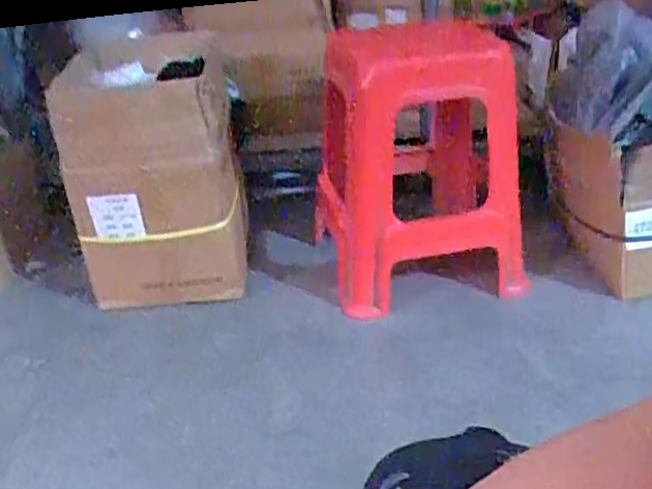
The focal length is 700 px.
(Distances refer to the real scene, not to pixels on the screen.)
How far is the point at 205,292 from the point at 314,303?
0.278 m

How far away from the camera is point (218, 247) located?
1.639 m

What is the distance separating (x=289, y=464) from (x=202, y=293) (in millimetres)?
640

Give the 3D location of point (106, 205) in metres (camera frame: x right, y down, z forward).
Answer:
(-0.487, -0.086, 1.539)

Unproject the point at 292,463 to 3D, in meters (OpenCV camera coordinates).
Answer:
(-0.056, 0.362, 1.151)

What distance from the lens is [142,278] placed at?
1658 mm

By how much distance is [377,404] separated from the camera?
3.755 feet

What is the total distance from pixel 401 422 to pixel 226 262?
66.5 centimetres

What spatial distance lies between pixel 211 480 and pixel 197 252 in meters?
0.587

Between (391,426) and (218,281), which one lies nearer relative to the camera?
(391,426)

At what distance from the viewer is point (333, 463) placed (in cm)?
112.7

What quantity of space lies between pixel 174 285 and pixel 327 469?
2.302ft

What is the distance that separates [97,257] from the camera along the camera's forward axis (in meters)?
1.633

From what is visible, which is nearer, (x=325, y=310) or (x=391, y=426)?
(x=391, y=426)

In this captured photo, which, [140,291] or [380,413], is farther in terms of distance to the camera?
[140,291]

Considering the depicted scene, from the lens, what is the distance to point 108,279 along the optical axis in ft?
5.468

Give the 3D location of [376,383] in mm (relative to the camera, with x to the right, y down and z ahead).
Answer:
(83, 229, 1144)

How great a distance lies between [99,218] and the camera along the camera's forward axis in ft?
5.082

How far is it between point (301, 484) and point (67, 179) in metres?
0.854

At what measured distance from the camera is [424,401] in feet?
3.793

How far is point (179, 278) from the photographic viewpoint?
1.661m
